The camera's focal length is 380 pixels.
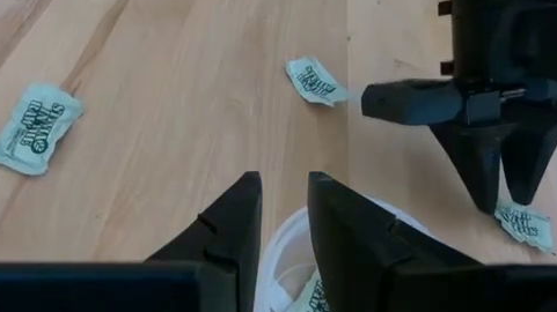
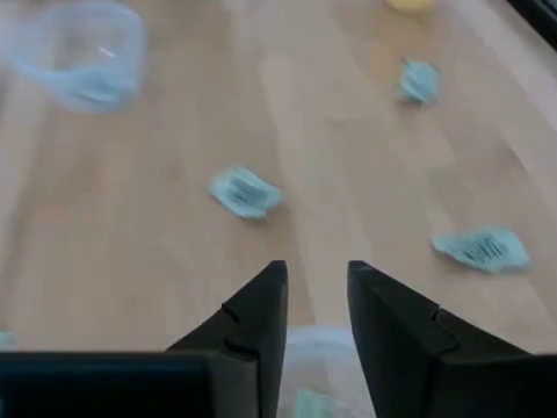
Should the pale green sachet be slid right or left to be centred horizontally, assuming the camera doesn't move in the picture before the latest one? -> right
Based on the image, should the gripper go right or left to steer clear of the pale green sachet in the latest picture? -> left
